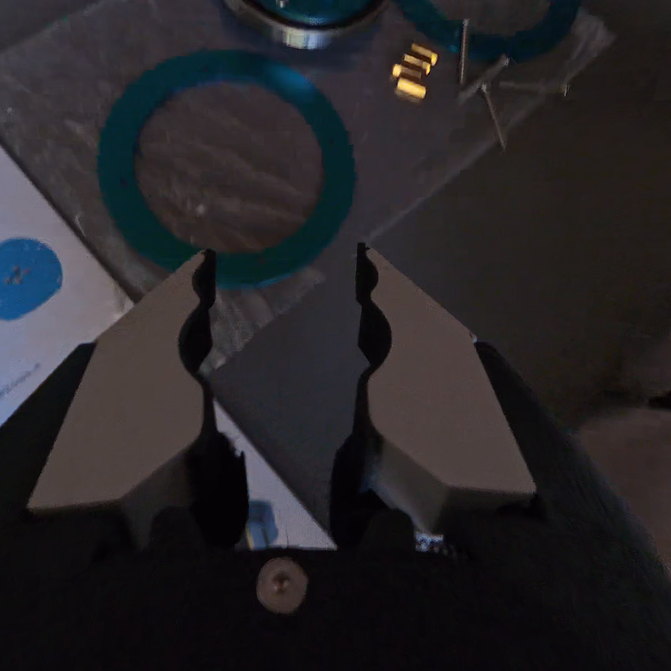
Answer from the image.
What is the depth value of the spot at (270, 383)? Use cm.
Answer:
18.9
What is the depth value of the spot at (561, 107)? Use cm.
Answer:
23.6
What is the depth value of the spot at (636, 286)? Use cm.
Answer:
23.8
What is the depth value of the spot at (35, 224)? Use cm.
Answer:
16.7
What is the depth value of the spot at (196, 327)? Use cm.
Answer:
9.8
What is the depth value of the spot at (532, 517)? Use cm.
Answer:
6.8
